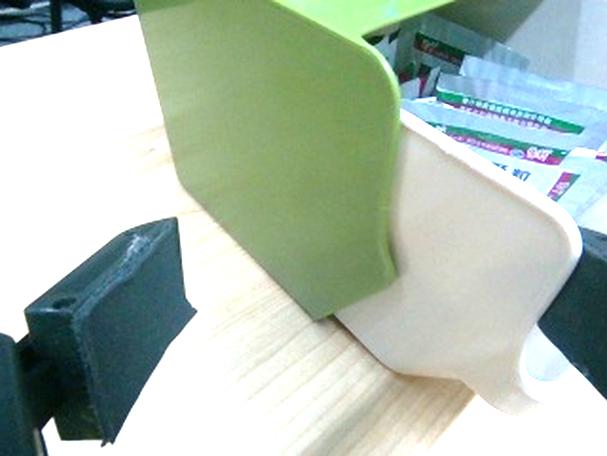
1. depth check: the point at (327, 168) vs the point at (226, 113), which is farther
the point at (226, 113)
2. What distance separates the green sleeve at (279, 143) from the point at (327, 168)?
23 mm
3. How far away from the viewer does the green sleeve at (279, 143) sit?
135 mm
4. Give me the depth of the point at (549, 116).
155 mm
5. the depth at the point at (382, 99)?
92 mm
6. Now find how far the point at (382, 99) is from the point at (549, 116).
101 mm
